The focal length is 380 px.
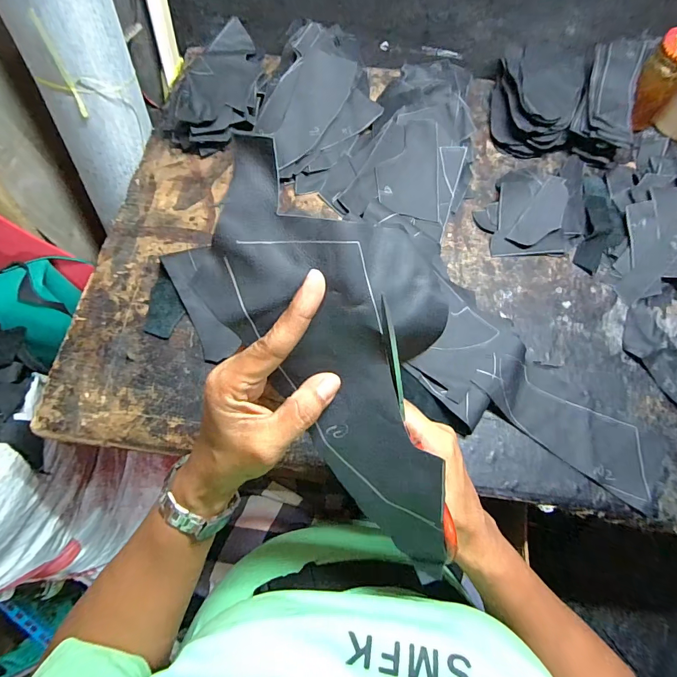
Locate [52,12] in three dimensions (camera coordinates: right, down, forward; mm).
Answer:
(-298, -341, 394)

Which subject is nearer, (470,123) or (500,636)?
(500,636)

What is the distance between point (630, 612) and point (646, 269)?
0.54 metres

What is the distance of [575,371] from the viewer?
43.4 cm

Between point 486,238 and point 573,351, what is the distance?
6.84 inches

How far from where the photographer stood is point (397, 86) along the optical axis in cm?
54.4

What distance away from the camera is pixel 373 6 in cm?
57.9

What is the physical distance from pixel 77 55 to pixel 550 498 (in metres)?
0.70

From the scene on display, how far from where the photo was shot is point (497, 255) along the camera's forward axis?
0.48 m

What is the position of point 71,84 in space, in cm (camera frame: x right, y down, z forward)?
(-31.4, -29.8, 44.3)

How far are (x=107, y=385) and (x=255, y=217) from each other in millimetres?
312

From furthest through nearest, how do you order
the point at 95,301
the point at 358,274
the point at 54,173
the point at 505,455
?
1. the point at 54,173
2. the point at 95,301
3. the point at 505,455
4. the point at 358,274

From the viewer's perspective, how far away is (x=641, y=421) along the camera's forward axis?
413 millimetres

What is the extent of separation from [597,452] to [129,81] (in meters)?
0.71

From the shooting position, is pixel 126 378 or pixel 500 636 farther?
pixel 126 378

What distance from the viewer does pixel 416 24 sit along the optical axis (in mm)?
590

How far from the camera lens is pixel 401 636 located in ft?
0.72

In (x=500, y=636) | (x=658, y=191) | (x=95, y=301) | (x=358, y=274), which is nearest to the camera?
(x=358, y=274)

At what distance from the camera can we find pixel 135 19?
534 millimetres

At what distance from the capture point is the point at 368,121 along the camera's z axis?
1.767ft

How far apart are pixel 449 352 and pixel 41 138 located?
68.8cm

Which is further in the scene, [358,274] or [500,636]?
[500,636]

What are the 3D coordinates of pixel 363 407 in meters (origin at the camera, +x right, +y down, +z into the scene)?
(0.015, 0.041, 0.228)
